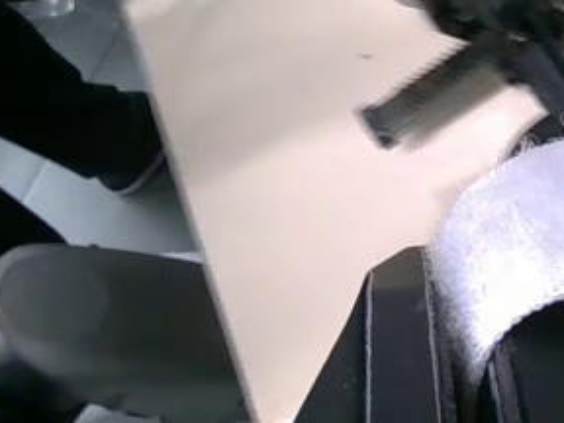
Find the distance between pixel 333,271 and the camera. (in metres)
0.247
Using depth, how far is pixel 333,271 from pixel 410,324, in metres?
0.176
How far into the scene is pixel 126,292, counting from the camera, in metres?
0.456
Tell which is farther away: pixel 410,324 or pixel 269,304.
pixel 269,304
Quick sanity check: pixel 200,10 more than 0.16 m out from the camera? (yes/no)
yes
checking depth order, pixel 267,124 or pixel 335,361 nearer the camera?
pixel 335,361
